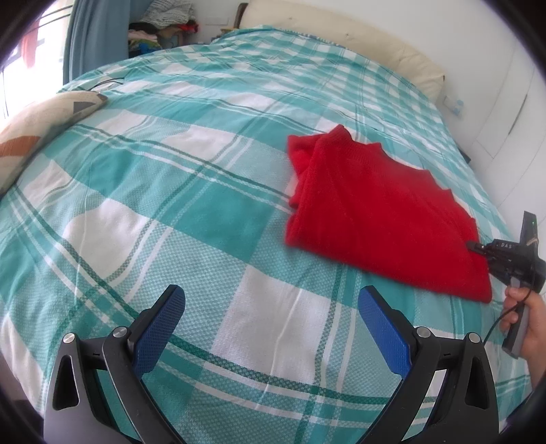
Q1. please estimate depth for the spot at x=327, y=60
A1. 96.3cm

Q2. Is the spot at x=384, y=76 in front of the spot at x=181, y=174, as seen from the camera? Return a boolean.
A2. false

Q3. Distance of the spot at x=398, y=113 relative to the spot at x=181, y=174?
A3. 100.7cm

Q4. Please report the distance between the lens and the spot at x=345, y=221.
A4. 18.9cm

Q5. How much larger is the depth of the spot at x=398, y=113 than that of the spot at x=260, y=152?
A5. 49.0cm

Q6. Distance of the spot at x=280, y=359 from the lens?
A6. 12.4cm

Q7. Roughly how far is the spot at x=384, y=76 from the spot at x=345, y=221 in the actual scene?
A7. 141.6cm

